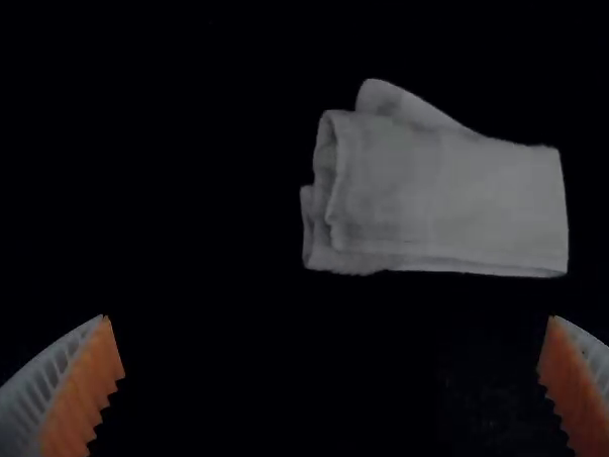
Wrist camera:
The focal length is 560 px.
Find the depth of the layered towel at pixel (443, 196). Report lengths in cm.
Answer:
38 cm.
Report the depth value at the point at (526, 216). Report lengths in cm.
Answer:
40 cm.
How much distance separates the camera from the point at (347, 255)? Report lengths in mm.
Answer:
376 mm.
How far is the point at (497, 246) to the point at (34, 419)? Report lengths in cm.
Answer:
36 cm.
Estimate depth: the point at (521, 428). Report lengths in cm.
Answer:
39 cm.
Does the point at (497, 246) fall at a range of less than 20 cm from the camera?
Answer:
No.
